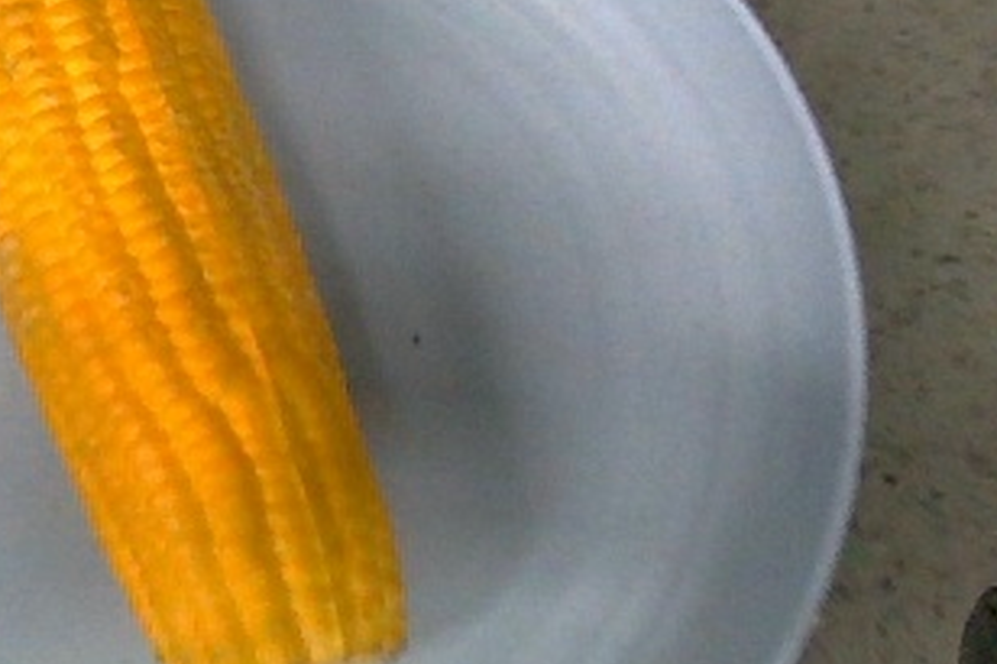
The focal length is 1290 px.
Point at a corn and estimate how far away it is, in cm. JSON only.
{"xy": [105, 157], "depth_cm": 19.4}
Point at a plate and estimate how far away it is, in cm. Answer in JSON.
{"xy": [558, 173], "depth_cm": 24.1}
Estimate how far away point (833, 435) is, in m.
0.20
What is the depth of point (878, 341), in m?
0.24
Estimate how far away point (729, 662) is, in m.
0.20
